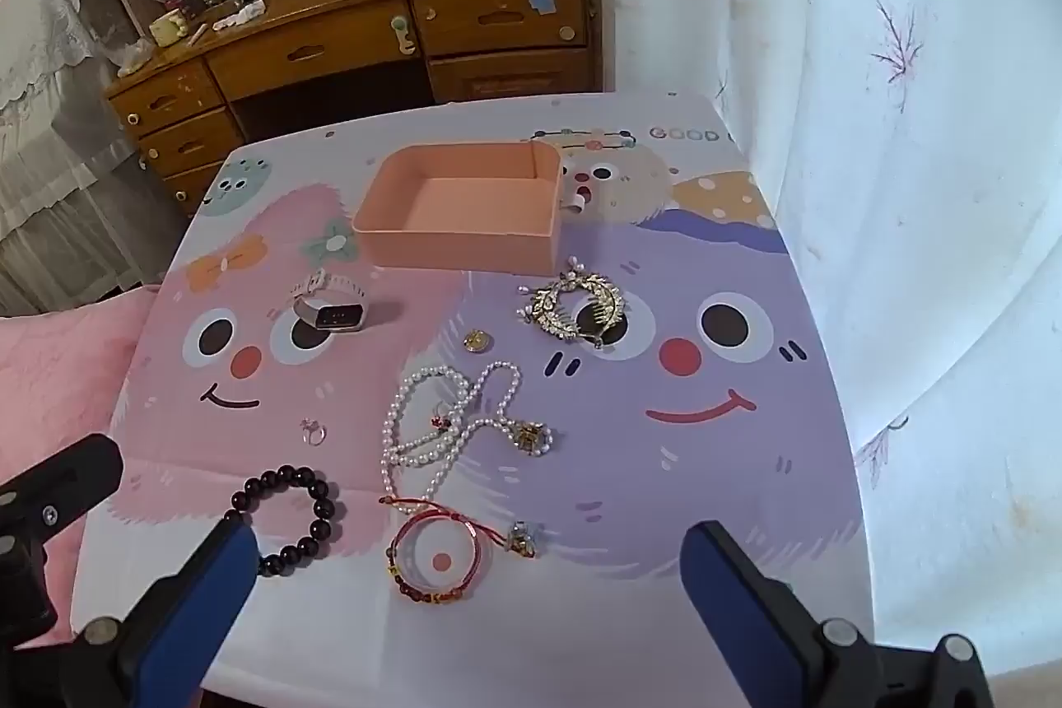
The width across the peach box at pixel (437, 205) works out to 183 mm.
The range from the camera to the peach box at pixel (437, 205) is 477 mm.
